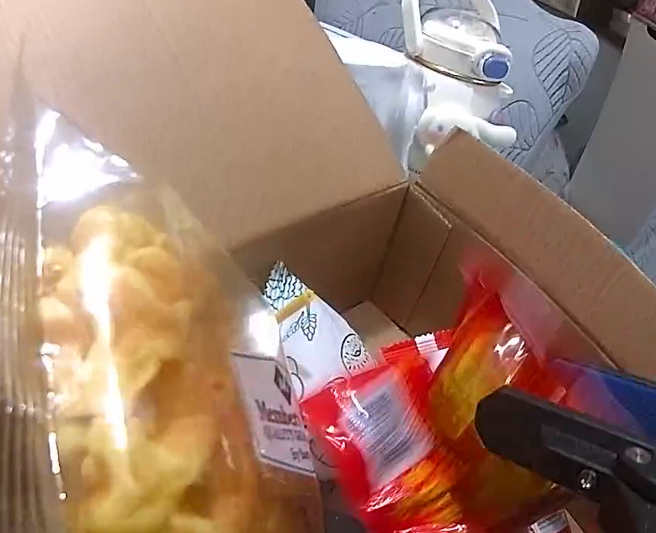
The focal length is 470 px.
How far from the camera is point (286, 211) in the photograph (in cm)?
18.0

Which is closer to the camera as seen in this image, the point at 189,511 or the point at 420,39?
the point at 189,511

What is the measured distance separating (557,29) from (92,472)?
1.872ft

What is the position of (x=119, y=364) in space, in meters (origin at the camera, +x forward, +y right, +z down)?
(0.066, -0.032, 0.015)

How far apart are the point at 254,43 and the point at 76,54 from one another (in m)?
0.077

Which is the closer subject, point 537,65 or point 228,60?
point 228,60

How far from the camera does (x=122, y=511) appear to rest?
0.181ft

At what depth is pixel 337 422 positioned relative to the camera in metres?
0.140

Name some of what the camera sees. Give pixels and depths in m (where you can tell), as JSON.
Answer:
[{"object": "yellow waffle", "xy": [147, 441]}, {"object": "open cardboard box", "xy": [109, 66], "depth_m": 0.154}]

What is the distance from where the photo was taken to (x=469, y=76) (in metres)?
0.328

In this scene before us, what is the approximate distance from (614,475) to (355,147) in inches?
6.54

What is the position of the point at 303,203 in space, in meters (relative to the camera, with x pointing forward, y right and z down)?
(0.185, -0.009, -0.025)

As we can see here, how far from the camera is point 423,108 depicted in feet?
1.115

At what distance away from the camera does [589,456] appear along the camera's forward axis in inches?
3.46

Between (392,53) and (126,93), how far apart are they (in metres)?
0.212

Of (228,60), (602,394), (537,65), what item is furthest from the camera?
(537,65)

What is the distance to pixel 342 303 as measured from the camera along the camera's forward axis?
259 millimetres

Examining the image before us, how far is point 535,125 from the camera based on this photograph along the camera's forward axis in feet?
1.534
